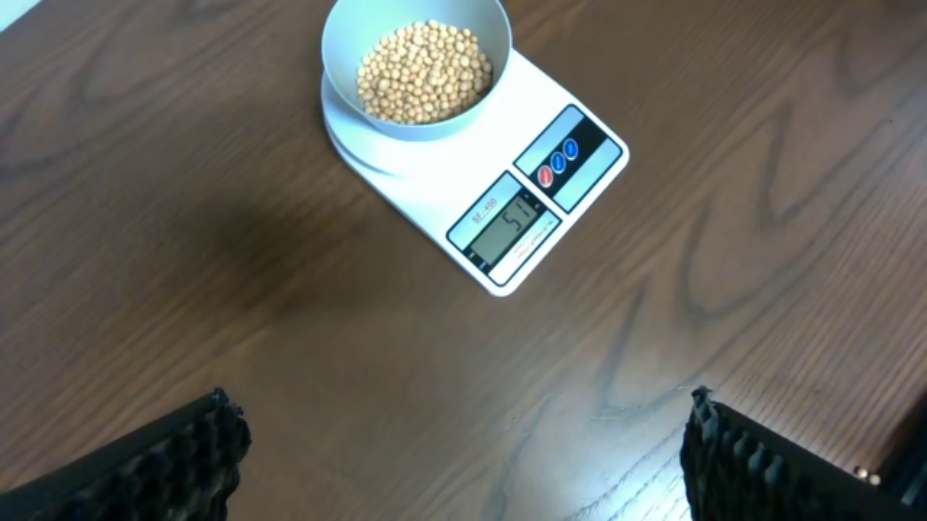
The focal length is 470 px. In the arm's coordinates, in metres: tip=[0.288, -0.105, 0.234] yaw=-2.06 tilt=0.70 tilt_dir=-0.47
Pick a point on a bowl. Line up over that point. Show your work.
Bowl: pixel (365, 23)
Spot straight below the gripper: (469, 393)
Error right in the image ≈ -0.073 m
Error up in the image ≈ 0.246 m
Image right, in the arm's axes = (cos(yaw), sin(yaw)) = (cos(-2.06), sin(-2.06)) = (-0.470, -0.883)
Image up, in the arm's axes = (-sin(yaw), cos(yaw)) = (0.883, -0.470)
Move = error right × image right + error up × image up = -0.073 × (-0.470, -0.883) + 0.246 × (0.883, -0.470) = (0.252, -0.051) m
New position = tip + move = (0.288, -0.105) + (0.252, -0.051) = (0.540, -0.156) m
Length of the move = √(0.252² + (-0.051)²) = 0.257 m
Lined up before the move (within 0.02 m)? 0.257 ≥ 0.02, so no
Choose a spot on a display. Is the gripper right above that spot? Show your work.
Display: pixel (516, 217)
Spot straight below the gripper: (469, 393)
Error right in the image ≈ 0.033 m
Error up in the image ≈ 0.123 m
Image right, in the arm's axes = (cos(yaw), sin(yaw)) = (cos(-2.06), sin(-2.06)) = (-0.470, -0.883)
Image up, in the arm's axes = (-sin(yaw), cos(yaw)) = (0.883, -0.470)
Move = error right × image right + error up × image up = 0.033 × (-0.470, -0.883) + 0.123 × (0.883, -0.470) = (0.093, -0.087) m
New position = tip + move = (0.288, -0.105) + (0.093, -0.087) = (0.381, -0.192) m
Length of the move = √(0.093² + (-0.087)²) = 0.127 m
Lined up (within 0.02 m)? 0.127 ≥ 0.02, so no
